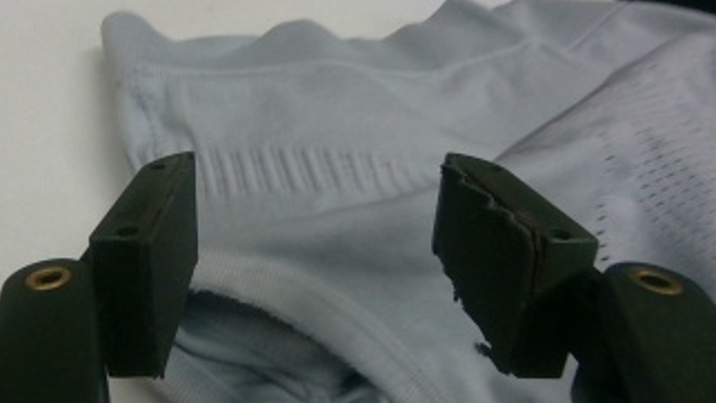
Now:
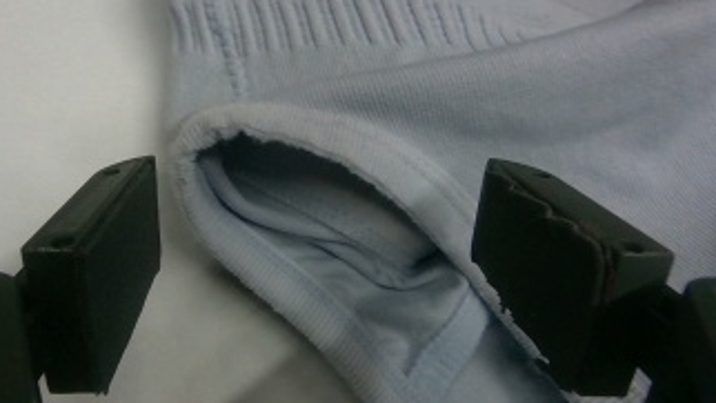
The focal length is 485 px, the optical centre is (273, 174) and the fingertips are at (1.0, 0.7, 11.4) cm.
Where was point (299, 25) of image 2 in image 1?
[233, 174]
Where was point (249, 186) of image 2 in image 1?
[192, 317]
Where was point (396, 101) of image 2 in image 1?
[312, 246]
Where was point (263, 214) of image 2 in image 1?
[202, 346]
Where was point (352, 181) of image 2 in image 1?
[274, 320]
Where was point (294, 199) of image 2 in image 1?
[231, 329]
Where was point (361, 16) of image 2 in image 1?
[285, 166]
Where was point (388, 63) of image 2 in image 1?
[307, 210]
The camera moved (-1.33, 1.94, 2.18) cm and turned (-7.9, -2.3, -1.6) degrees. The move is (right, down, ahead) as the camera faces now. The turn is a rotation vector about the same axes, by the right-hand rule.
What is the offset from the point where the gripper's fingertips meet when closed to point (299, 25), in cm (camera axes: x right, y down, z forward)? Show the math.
Match in image 1: (233, 174)
Lens distortion: small
Without the rotation = (233, 174) rotated by (7.9, 2.3, 1.6) degrees = (253, 106)
Disparity in y = 106 − 25 = 81 px
Pixels from centre = 106 − 174 = -68 px
Depth = (focal length × move down − pixels from centre × move ahead) ÷ disparity = (485 × 1.94 − (-68) × 2.18) ÷ 81 = (940.9 − (-148.24)) ÷ 81 = 1089.14 ÷ 81 = 13.4 cm
Right of the camera = (x − centre x) × depth ÷ focal length = (299 − 273) × 13.4 ÷ 485 = 0.7 cm
Down from the camera = (y − centre y) × depth ÷ focal length = (25 − 174) × 13.4 ÷ 485 = -4.1 cm
From the fingertips = (right, down, depth) − fingertips = (0.7, -4.1, 13.4) − (1.0, 0.7, 11.4) = (-0.3, -4.8, 2.0) cm
Would closing now pinch that exact spot? no
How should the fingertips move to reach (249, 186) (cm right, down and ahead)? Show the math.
Match in image 1: (192, 317)
Lens distortion: small
Without the rotation = (192, 317) rotated by (7.9, 2.3, 1.6) degrees = (211, 244)
Disparity in y = 244 − 186 = 58 px
Pixels from centre = 244 − 174 = 70 px
Depth = (focal length × move down − pixels from centre × move ahead) ÷ disparity = (485 × 1.94 − 70 × 2.18) ÷ 58 = (940.9 − 152.6) ÷ 58 = 788.3 ÷ 58 = 13.6 cm
Right of the camera = (x − centre x) × depth ÷ focal length = (249 − 273) × 13.6 ÷ 485 = -0.7 cm
Down from the camera = (y − centre y) × depth ÷ focal length = (186 − 174) × 13.6 ÷ 485 = 0.3 cm
From the fingertips = (right, down, depth) − fingertips = (-0.7, 0.3, 13.6) − (1.0, 0.7, 11.4) = (-1.7, -0.4, 2.2) cm
Would closing now pinch that exact spot? no
